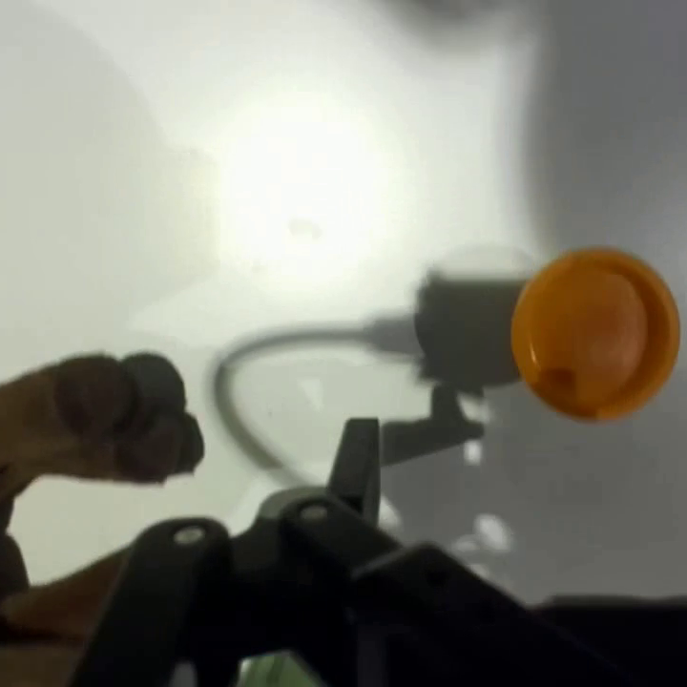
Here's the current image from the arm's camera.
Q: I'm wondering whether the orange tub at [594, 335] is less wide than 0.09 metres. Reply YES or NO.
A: YES
